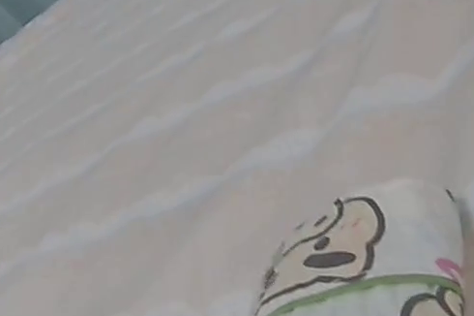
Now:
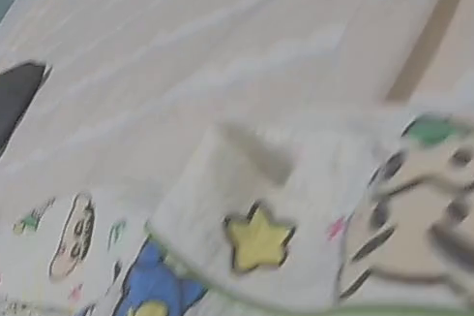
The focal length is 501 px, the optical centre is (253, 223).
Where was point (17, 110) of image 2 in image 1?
out of view
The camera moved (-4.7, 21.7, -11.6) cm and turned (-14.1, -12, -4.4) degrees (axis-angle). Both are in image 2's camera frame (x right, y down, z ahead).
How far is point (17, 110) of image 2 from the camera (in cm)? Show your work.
Same point in image 1: out of view, so can't triangulate
Depth by eye ~ 56.7 cm
